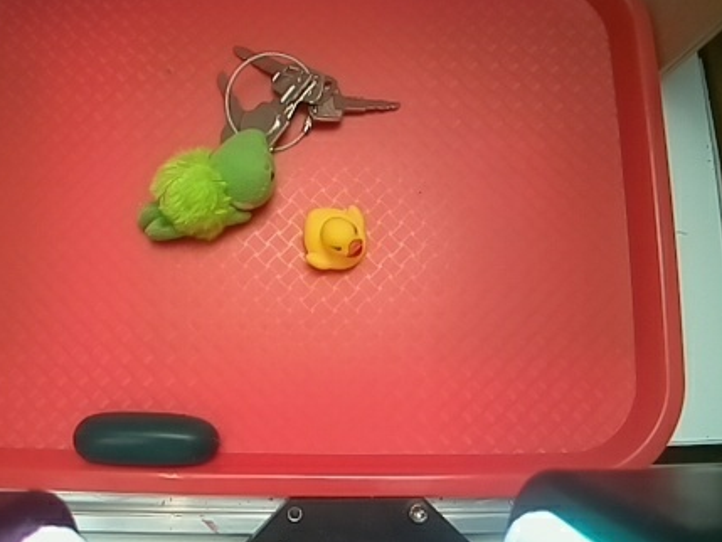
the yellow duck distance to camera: 27.4 cm
